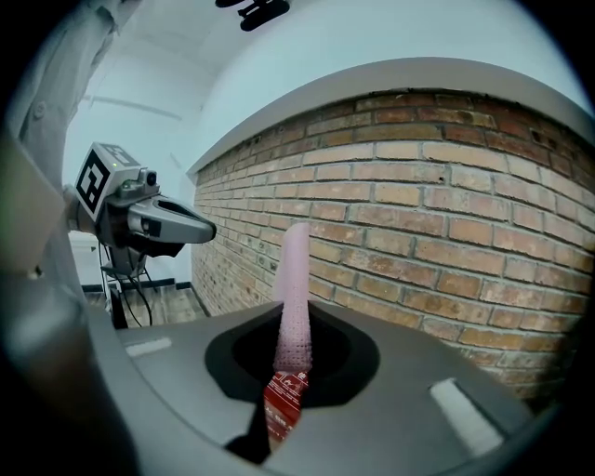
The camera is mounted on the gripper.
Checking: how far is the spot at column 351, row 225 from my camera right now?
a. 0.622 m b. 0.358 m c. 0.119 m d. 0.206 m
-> b
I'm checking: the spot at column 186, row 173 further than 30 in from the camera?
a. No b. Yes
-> b
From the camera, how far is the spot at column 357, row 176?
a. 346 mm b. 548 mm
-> a
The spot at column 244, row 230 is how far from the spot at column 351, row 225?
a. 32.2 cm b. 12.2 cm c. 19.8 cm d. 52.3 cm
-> d
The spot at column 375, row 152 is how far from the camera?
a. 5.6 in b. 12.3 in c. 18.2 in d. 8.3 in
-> b
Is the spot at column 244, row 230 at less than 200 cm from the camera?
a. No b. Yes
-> b
